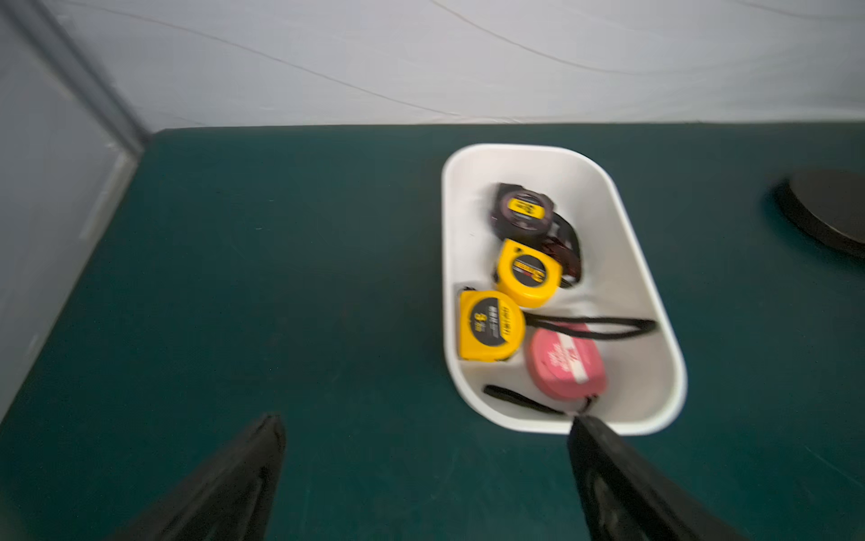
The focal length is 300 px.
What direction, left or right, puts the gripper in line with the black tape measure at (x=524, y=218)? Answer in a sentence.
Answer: For alignment with the black tape measure at (x=524, y=218), the direction of travel is right.
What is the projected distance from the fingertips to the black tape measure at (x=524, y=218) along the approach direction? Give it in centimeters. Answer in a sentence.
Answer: Moving straight along its axis, the tool tip reaches the level of the black tape measure at (x=524, y=218) after 22.7 cm.
